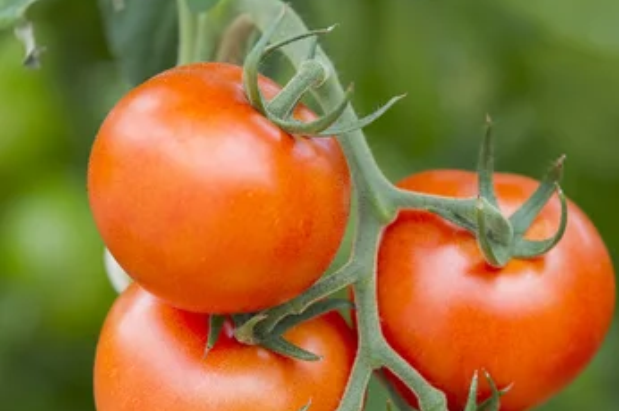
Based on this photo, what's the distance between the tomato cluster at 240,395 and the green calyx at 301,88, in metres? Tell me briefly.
Best guess: 0.084 m.
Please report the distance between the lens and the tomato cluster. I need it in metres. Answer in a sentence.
Its depth is about 0.638 m.
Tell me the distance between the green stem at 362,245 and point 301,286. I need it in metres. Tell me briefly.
Somewhere around 0.024 m.
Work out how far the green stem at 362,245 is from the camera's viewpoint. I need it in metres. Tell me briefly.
Roughly 0.647 m from the viewpoint.
